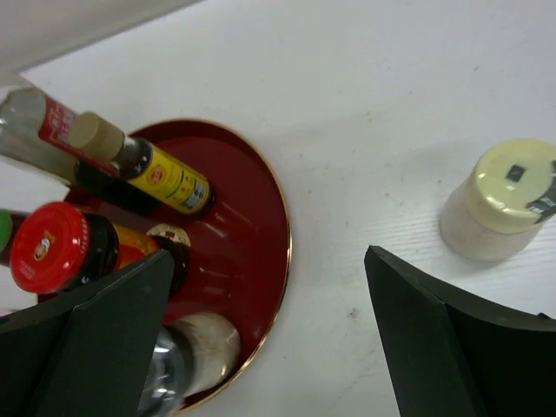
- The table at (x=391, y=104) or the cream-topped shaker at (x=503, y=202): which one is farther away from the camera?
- The table is deeper.
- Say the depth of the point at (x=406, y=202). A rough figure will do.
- 30 cm.
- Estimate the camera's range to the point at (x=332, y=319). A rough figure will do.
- Roughly 29 cm from the viewpoint.
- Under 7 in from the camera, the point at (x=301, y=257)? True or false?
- False.
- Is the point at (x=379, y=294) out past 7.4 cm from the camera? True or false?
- True.
